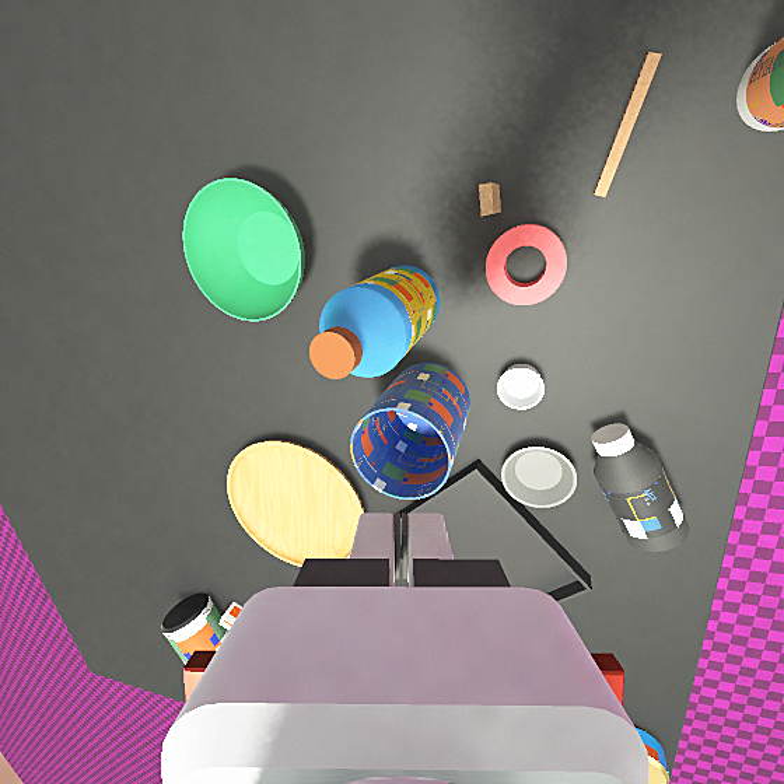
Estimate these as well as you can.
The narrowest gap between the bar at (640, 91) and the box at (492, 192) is 7 centimetres.
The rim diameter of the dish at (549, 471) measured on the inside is 6 centimetres.
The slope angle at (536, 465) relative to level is 0°.
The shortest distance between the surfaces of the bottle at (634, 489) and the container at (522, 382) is 5 centimetres.
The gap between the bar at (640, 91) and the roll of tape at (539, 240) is 4 centimetres.
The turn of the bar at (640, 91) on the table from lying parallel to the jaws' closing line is 77°.
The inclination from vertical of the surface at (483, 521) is 90°.
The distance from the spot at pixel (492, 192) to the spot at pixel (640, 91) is 12 centimetres.
